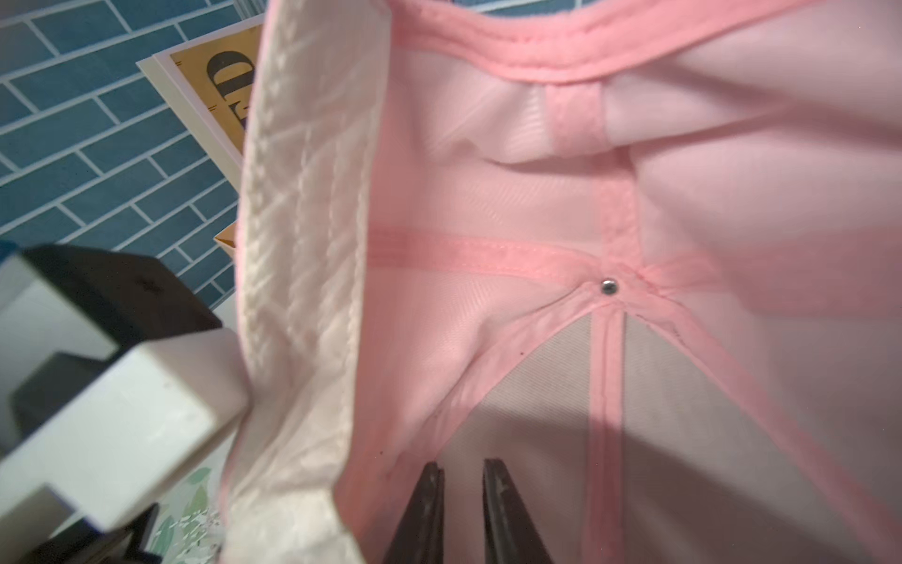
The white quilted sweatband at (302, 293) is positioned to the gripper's left.
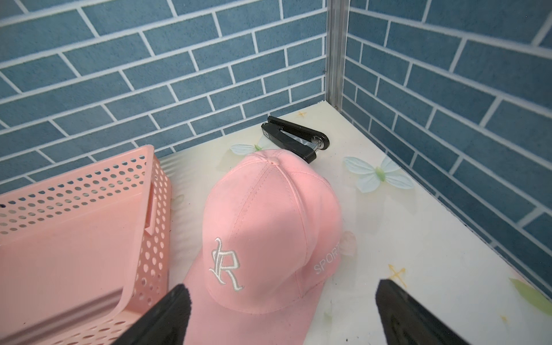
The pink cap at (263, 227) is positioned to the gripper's left.
